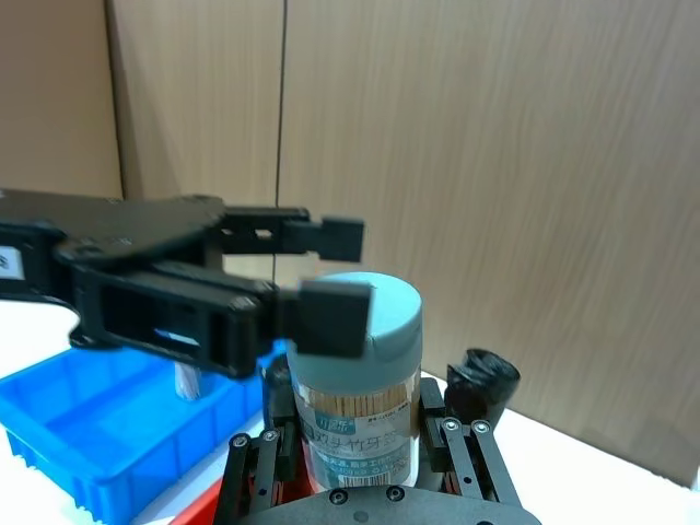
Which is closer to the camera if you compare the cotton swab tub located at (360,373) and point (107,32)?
The nearer one is the cotton swab tub located at (360,373).
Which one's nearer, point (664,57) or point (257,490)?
Point (257,490) is the nearer one.
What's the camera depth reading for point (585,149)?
The depth is 42.8 centimeters.
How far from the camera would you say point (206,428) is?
It's roughly 41.3 centimeters from the lens.
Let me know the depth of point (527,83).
I'd estimate 44.1 centimeters.
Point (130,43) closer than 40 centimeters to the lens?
Nope.
